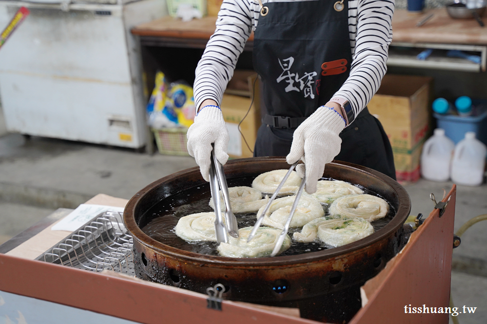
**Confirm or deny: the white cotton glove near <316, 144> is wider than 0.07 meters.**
yes

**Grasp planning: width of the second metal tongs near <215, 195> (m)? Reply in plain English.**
0.04 meters, roughly.

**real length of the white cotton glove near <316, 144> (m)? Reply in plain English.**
It comes to about 0.21 meters.

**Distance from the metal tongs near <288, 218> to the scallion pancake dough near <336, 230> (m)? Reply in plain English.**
Looks like 0.16 meters.

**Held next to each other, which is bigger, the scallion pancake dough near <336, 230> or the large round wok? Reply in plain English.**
The large round wok, at its longest.

